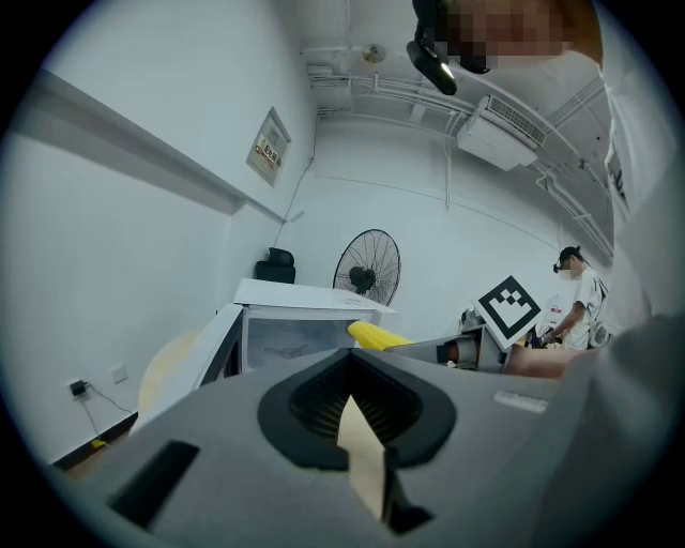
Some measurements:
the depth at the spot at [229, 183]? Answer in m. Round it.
The camera is 0.81 meters from the spot at [229, 183].
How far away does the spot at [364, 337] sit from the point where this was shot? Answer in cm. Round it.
Roughly 22 centimeters.
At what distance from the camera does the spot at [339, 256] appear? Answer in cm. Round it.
175 centimeters or so.
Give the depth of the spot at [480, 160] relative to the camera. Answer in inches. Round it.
63 inches.
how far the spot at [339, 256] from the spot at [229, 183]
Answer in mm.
About 1210 millimeters.
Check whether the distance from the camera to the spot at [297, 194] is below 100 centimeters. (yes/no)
no
